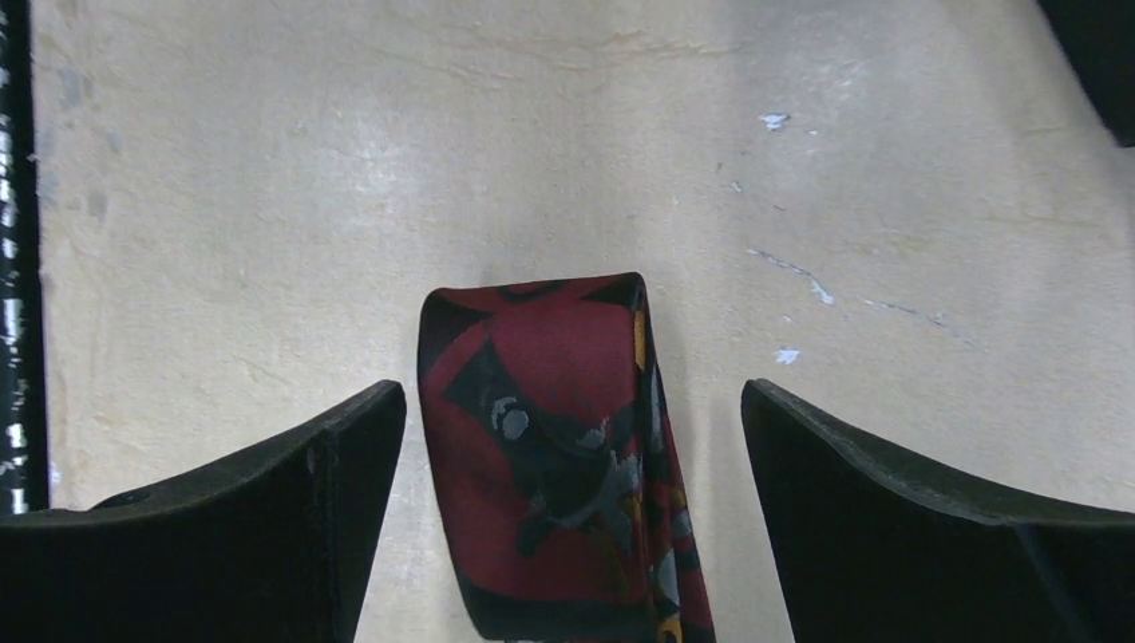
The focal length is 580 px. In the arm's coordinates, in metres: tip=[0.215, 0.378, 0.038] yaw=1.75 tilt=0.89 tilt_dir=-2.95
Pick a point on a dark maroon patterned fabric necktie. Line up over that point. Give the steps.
Dark maroon patterned fabric necktie: at (549, 441)
Going straight down, the gripper lands at: (572, 390)
Offset right in the image ≈ -0.005 m
Offset up in the image ≈ -0.008 m
Image right, in the arm's axes = (cos(yaw), sin(yaw)) = (cos(1.75), sin(1.75)) = (-0.178, 0.984)
Image up, in the arm's axes = (-sin(yaw), cos(yaw)) = (-0.984, -0.178)
Move = offset right × image right + offset up × image up = -0.005 × (-0.178, 0.984) + (-0.008) × (-0.984, -0.178) = (0.009, -0.003) m
Goal = tip + move = (0.215, 0.378) + (0.009, -0.003) = (0.224, 0.375) m
Length of the move = √(0.009² + (-0.003)²) = 0.009 m
Lined up to begin with (within 0.02 m)? 0.009 < 0.02, so yes
